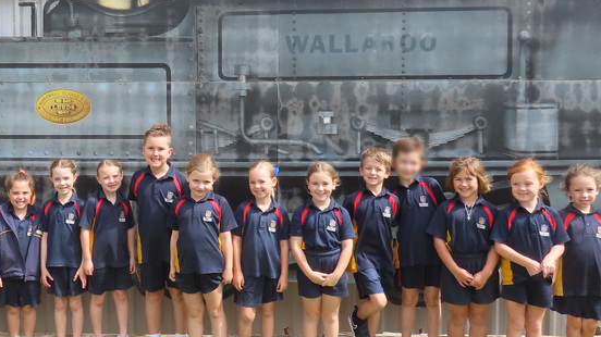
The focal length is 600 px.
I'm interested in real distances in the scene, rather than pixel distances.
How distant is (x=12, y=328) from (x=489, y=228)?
3.41 meters

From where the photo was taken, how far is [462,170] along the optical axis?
4.32m

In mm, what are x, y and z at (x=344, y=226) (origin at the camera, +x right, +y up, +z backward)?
(272, -383, -4181)

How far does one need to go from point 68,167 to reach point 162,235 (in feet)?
2.69

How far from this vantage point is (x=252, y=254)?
410 centimetres

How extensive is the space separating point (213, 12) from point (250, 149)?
3.48 feet

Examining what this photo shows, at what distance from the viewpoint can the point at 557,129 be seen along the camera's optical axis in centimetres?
483

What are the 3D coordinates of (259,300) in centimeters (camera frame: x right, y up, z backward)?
(-29, -89, -416)

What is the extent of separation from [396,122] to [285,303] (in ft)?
5.63

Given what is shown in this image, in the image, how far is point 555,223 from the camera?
4.31m

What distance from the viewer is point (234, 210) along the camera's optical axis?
4.53 metres

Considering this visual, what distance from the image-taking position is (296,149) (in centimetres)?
457

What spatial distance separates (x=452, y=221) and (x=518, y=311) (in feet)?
2.36

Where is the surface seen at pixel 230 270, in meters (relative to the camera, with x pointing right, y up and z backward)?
(-0.48, -0.68, -4.06)

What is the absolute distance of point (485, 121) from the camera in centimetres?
471

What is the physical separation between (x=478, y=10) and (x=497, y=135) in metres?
0.92

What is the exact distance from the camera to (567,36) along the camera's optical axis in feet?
15.6

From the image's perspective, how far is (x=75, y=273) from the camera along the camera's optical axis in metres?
4.15
